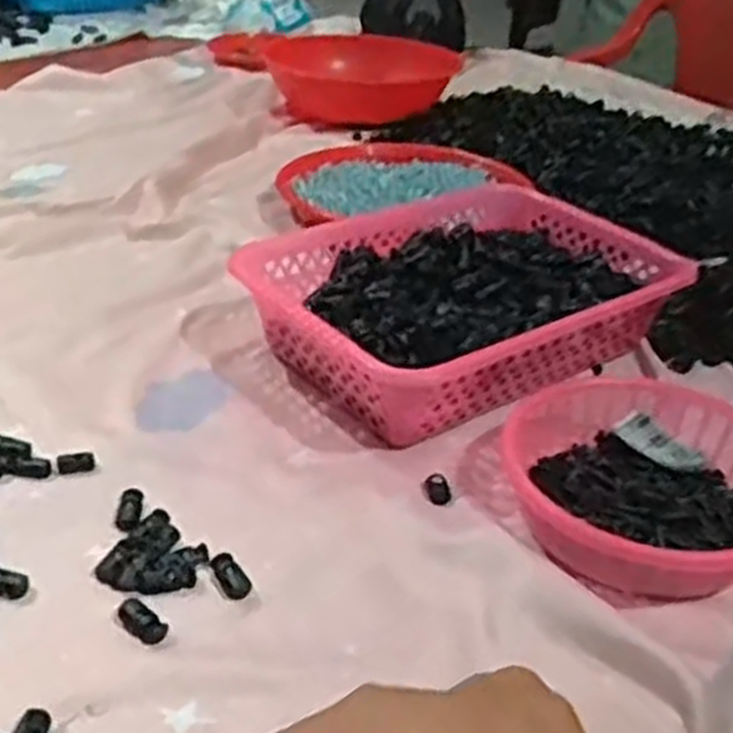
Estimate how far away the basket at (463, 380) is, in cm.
74.9
